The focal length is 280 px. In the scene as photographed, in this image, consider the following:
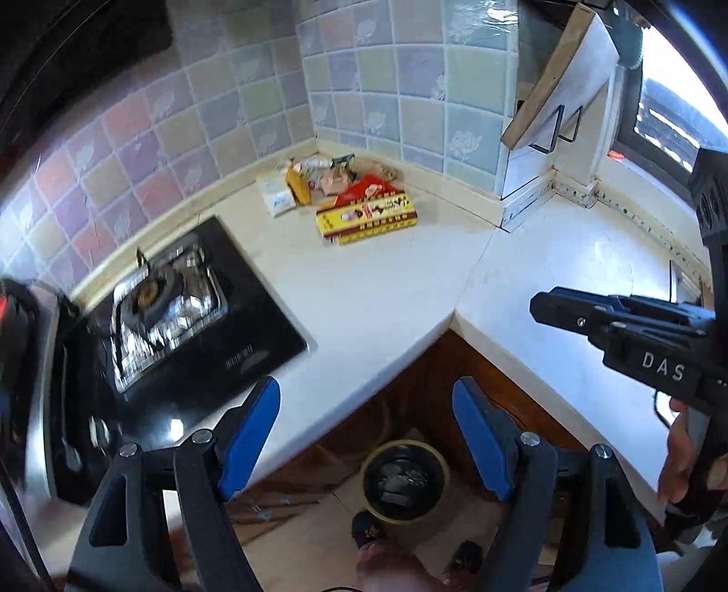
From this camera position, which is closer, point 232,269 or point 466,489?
point 232,269

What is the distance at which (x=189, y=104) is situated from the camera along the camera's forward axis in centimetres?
38.2

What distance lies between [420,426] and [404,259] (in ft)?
2.101

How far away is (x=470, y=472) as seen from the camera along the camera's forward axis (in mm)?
670

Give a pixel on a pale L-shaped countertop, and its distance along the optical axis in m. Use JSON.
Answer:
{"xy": [392, 291], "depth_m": 0.340}

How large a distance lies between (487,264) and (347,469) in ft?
2.089

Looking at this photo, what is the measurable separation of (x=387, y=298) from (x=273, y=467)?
0.768 ft

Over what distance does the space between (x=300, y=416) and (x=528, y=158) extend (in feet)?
1.632

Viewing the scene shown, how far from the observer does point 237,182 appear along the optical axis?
0.569m

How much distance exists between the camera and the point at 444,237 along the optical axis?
39.2 centimetres

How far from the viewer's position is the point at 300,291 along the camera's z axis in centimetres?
35.6

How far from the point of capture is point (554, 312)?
0.430ft

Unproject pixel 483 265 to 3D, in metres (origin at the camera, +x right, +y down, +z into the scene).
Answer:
(0.163, -0.057, 0.352)

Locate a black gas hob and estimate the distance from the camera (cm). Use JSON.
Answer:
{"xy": [181, 315], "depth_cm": 33.2}

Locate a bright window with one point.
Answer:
(674, 106)

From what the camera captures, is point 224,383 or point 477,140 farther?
point 477,140

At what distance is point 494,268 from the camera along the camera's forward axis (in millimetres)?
346

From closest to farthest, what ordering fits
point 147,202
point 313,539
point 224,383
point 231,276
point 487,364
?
point 224,383, point 487,364, point 231,276, point 147,202, point 313,539

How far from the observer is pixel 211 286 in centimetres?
36.1

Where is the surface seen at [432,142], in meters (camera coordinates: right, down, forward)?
(0.116, -0.277, 0.404)
